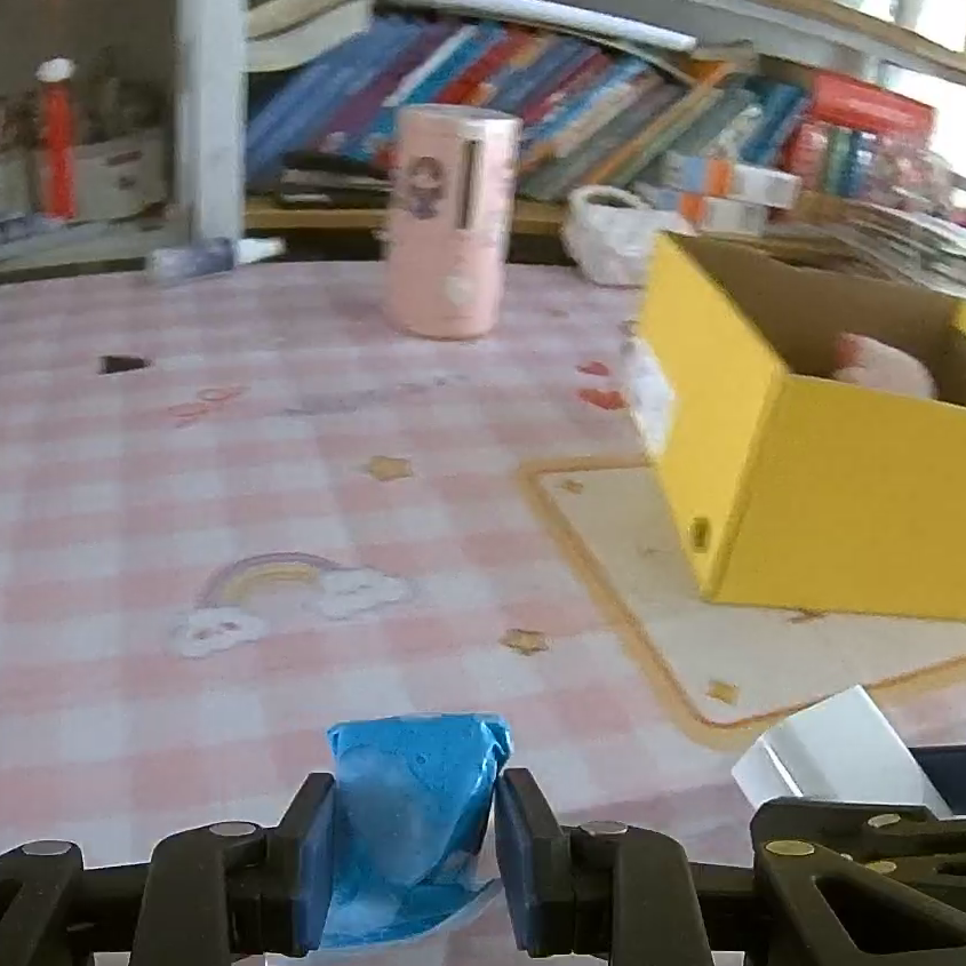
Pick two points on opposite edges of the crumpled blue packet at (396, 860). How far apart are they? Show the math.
Real size ≈ 4.0 cm
Edge pixels: (382, 944), (421, 716)
Size in pixels = √((421 − 382)² + (944 − 716)²) = 231 px
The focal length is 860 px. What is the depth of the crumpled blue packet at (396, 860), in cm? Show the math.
Distance from the camera = focal length × real size / size in pixels = 860 × 4.0 / 231 = 14.9 cm
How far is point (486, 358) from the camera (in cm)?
58.7
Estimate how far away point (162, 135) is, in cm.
78.7
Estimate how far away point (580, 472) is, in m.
0.470
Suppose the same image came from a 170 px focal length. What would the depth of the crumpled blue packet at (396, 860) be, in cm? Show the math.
Distance from the camera = focal length × real size / size in pixels = 170 × 4.0 / 231 = 2.9 cm
